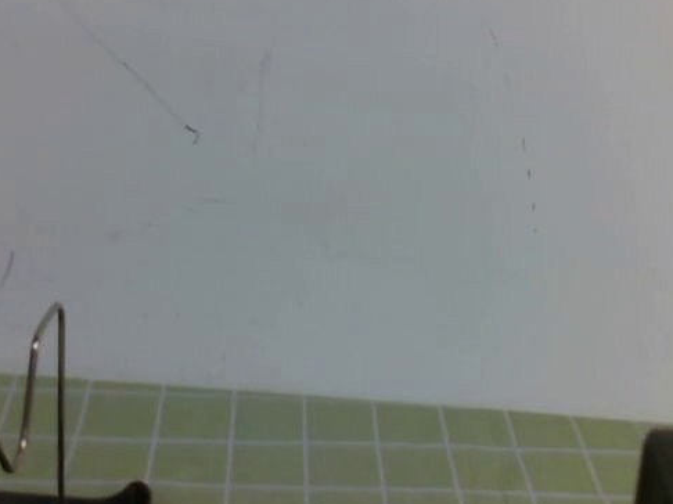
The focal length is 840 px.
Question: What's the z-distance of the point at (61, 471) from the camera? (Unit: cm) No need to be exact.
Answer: 50 centimeters.

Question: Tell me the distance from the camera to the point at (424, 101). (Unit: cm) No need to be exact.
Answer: 49 centimeters.

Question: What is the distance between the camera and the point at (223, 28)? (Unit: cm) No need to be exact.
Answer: 47 centimeters.

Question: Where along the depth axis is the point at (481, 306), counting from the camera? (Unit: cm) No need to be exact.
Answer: 56 centimeters.

